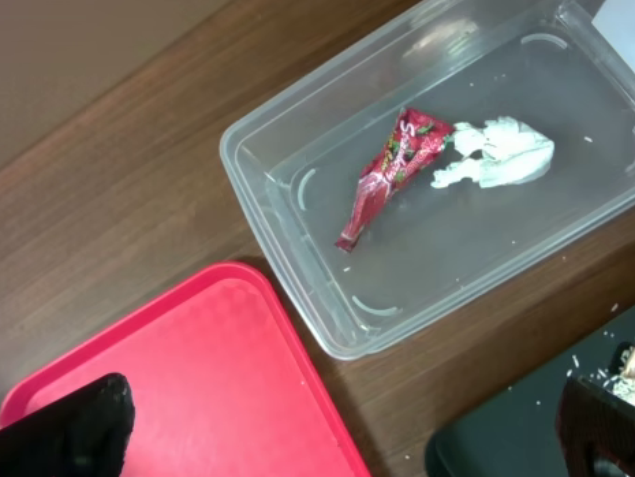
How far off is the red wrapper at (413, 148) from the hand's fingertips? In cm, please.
About 30.2 cm from the red wrapper at (413, 148).

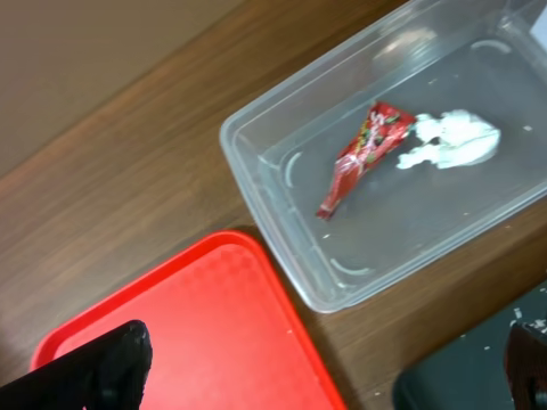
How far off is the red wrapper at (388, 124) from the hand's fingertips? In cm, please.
About 30.7 cm from the red wrapper at (388, 124).

